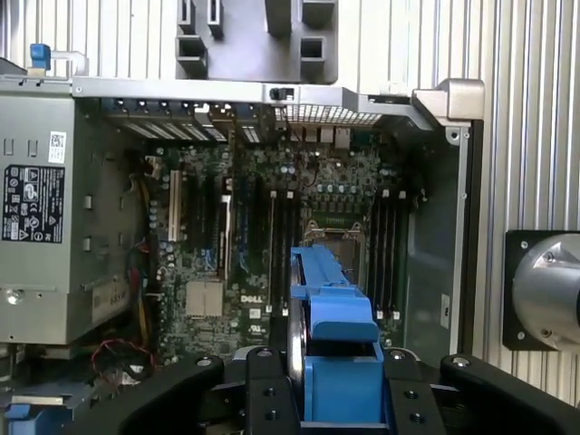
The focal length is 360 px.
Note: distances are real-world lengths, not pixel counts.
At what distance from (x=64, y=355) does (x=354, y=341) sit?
377 millimetres

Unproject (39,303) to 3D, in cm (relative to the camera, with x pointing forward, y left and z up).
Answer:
(29.7, 21.4, -7.1)

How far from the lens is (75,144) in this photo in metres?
0.30

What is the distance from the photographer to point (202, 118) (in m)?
0.34

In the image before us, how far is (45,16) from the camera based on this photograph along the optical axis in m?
0.46

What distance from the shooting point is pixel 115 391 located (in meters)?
0.38

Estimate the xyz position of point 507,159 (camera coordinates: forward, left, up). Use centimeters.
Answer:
(46.5, -28.6, 7.9)

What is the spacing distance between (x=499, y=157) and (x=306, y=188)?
261 mm

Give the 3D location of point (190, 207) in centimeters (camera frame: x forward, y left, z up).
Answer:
(43.9, 12.5, 1.5)

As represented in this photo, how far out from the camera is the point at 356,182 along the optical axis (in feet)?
1.44

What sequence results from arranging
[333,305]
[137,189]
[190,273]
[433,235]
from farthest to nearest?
[190,273]
[137,189]
[433,235]
[333,305]

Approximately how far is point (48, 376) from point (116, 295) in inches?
3.67

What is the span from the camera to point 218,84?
289mm

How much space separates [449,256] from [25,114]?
0.39 meters

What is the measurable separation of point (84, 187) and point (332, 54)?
331 mm

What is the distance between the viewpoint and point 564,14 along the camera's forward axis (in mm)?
464

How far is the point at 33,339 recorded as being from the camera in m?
0.30

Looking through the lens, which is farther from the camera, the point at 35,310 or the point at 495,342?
the point at 495,342

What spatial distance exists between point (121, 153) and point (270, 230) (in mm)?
187

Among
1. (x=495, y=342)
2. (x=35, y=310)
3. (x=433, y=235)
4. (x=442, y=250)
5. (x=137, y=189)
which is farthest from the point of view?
(x=495, y=342)

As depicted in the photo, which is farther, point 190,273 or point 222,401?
point 190,273

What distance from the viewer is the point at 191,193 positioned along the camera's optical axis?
0.44 m

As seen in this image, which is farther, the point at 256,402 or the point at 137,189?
the point at 137,189
